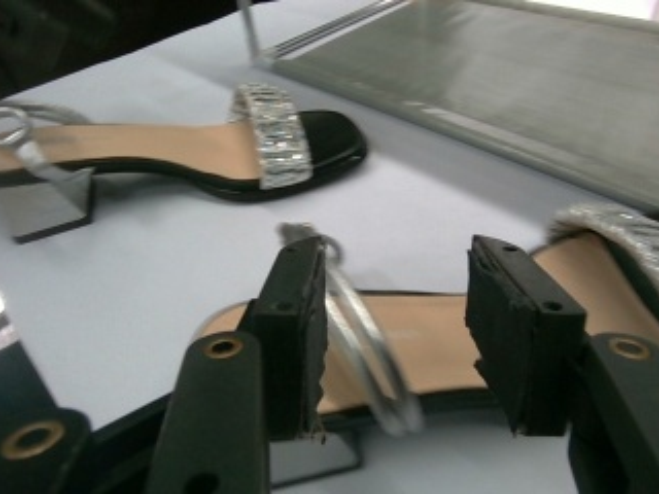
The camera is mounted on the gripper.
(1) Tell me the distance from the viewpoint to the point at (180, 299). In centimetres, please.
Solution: Around 24.7 cm.
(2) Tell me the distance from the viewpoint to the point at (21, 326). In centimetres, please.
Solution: Around 25.0 cm.
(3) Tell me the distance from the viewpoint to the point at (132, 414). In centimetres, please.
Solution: Around 6.8 cm.
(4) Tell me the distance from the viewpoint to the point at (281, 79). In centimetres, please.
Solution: Around 42.4 cm.
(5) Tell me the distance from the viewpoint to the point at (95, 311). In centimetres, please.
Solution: Around 24.9 cm.
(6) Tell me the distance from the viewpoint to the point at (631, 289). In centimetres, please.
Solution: Around 19.1 cm.
